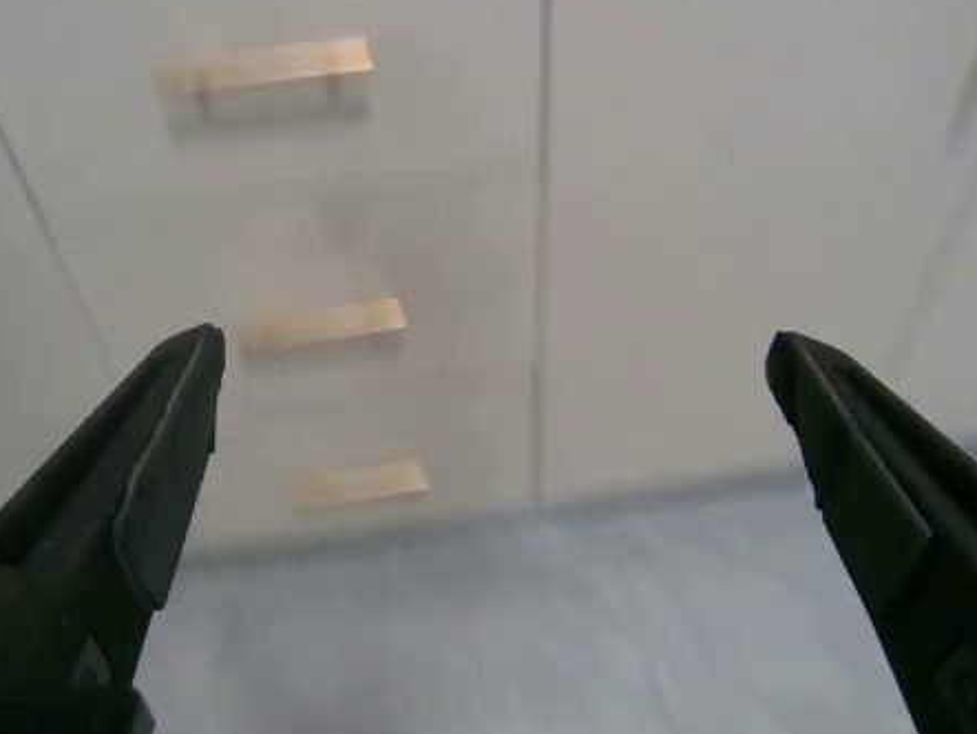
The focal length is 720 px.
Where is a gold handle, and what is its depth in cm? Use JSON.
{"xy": [286, 328], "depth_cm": 66.2}
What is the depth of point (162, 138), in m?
0.532
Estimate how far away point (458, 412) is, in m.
0.776
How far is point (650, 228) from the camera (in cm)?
64.7
